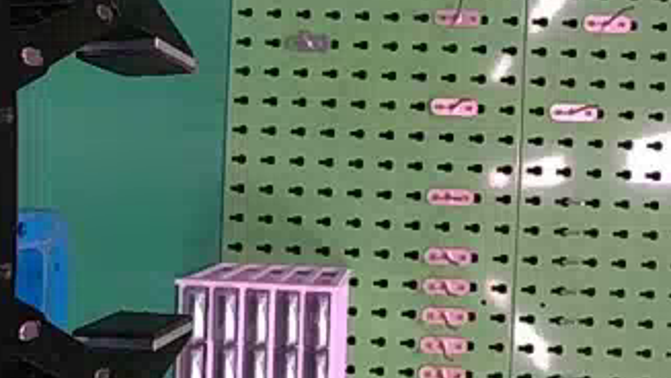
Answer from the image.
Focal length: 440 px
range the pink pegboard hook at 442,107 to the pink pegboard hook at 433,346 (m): 0.399
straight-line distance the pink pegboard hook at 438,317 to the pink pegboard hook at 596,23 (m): 0.556
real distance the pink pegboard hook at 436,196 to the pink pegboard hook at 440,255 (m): 0.100
